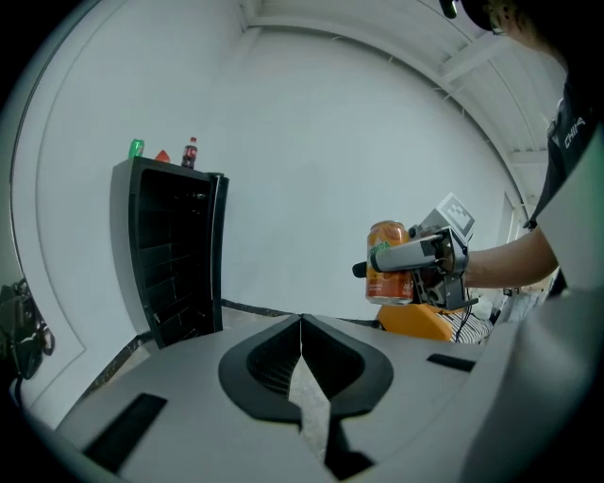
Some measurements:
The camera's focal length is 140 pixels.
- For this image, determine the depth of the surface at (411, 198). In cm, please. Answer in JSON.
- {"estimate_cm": 93.6}
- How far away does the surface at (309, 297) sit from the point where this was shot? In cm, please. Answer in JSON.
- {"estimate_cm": 113.8}
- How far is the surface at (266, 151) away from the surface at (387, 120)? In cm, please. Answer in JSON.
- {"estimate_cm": 96.2}
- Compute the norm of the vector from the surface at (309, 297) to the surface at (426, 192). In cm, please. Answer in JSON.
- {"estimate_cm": 131.3}
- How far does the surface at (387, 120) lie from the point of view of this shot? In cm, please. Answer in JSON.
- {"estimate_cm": 80.4}
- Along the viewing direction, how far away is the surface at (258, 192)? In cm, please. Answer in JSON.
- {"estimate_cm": 95.4}
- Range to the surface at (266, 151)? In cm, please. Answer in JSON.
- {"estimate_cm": 88.5}
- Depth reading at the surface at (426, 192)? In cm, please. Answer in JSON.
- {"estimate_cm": 92.1}
